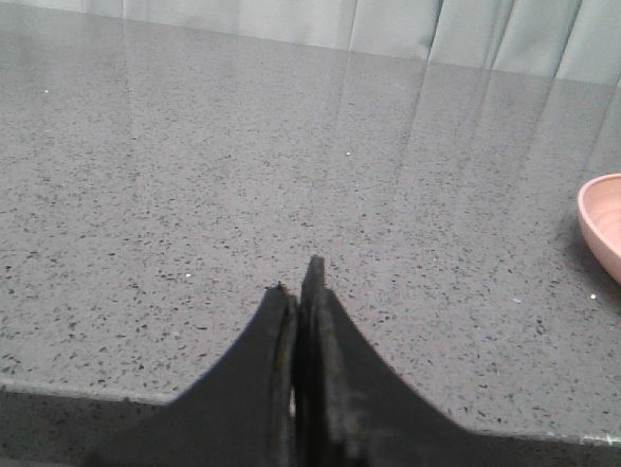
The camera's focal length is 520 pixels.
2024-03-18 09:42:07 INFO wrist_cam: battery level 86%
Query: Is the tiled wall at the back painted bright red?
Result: No, the wall at the back is white or pale, not bright red.
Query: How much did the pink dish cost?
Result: I can't tell what the dish cost from a photo.
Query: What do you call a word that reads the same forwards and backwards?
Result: It's called a palindrome.
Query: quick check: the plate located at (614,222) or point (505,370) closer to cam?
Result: point (505,370)
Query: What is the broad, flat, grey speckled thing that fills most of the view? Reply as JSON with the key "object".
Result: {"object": "countertop"}
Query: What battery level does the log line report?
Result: 86%
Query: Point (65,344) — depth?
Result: 19.6cm
